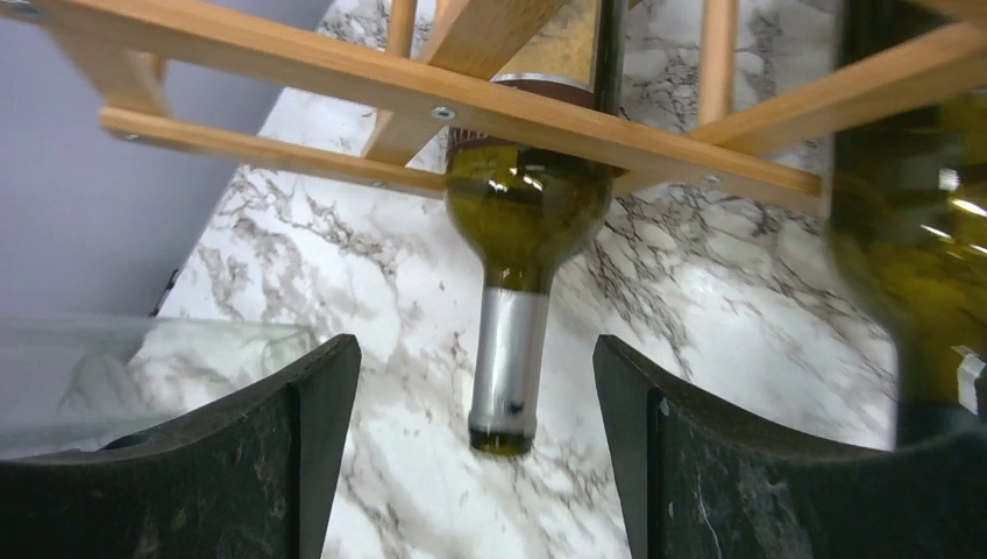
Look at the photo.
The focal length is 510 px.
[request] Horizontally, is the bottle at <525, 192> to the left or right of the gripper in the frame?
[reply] Right.
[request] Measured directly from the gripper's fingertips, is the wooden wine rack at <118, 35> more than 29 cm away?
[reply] No.
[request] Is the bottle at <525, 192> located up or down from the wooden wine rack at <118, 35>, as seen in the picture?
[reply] Down.
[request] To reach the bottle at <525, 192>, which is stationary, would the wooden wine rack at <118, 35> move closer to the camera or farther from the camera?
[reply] Farther.
